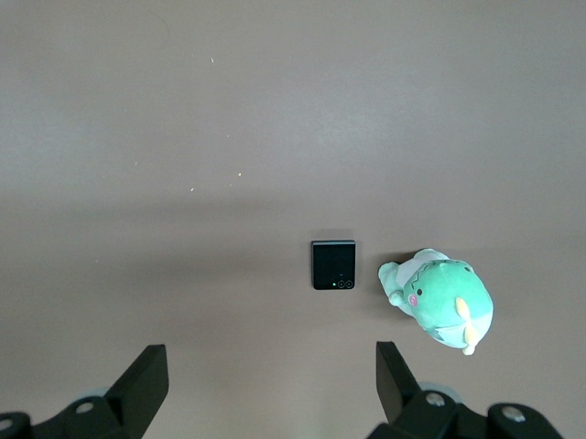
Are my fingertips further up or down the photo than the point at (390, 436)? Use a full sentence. The fingertips are further up in the photo.
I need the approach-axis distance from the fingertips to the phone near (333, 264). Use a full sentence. The approach-axis offset between the TCP and the phone near (333, 264) is 0.417 meters.
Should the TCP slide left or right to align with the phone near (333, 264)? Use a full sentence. With respect to the fingers, the phone near (333, 264) is located on the right.
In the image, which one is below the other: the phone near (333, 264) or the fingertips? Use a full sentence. In the image, the fingertips are below the phone near (333, 264).
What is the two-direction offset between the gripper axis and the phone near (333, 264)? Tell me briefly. It's 0.078 meters right and 0.061 meters down.
